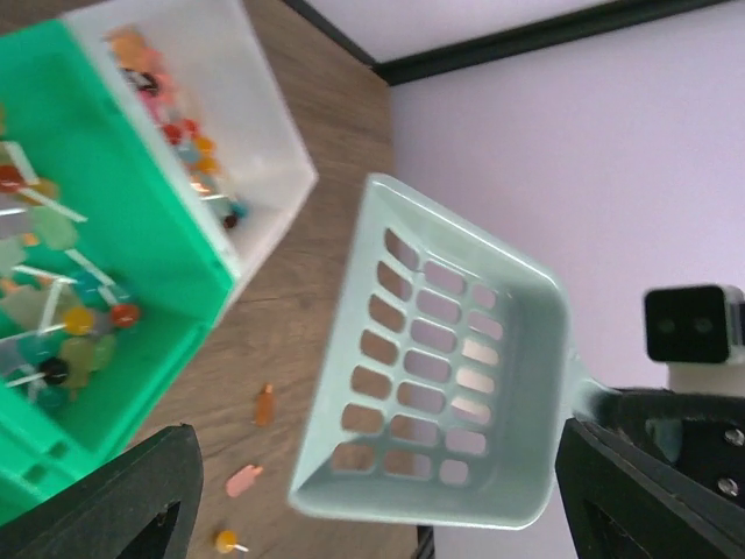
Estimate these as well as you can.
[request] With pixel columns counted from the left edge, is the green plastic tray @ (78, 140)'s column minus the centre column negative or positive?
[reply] Negative
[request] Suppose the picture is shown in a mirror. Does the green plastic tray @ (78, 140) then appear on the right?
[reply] Yes
